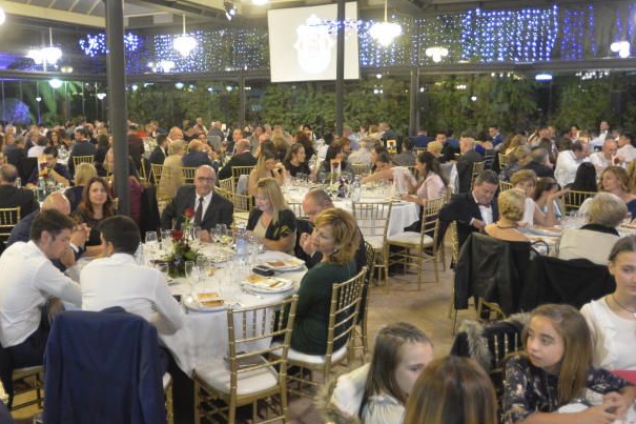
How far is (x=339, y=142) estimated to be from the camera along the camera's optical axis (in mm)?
10409

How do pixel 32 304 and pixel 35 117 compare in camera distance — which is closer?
pixel 32 304

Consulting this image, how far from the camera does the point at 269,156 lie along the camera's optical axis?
8.18 metres

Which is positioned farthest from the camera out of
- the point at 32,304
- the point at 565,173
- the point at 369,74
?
the point at 369,74

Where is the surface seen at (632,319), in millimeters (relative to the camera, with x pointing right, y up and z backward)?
(1408, -485, -3126)

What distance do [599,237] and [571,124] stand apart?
1203 cm

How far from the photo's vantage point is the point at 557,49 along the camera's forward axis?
1611 cm

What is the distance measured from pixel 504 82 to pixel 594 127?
229 cm

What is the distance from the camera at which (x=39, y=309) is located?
3854 millimetres

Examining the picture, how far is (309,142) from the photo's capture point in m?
11.2

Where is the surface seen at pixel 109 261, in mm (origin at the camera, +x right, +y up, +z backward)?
(-1112, -264, -3524)

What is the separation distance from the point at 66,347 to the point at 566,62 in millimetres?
15075

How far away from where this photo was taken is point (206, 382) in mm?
3706

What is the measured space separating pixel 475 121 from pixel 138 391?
591 inches

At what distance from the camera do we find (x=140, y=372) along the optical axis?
3.04 metres

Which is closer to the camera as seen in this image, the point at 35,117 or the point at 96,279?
the point at 96,279

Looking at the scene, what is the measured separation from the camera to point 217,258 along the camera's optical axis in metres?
4.75

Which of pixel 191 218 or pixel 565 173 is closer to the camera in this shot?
pixel 191 218

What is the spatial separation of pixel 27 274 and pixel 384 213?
4567 mm

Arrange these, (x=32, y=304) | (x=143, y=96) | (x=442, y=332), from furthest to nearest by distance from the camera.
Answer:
(x=143, y=96), (x=442, y=332), (x=32, y=304)

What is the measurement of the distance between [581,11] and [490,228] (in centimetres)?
1242

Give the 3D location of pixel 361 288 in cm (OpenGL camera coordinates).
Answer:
(26, -48, -418)

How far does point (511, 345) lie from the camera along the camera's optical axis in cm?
308
